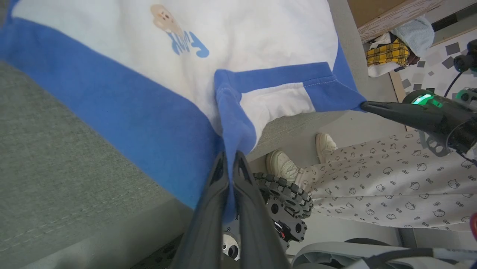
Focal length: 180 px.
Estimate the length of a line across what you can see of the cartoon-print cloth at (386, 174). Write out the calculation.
True size ≈ 22.9 cm
Edge pixels: (384, 225), (389, 136)
Size in the image = √((389 - 384)² + (225 - 136)²) = 89 px
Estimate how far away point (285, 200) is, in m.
0.489
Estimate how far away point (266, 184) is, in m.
0.508
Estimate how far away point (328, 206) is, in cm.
53.9
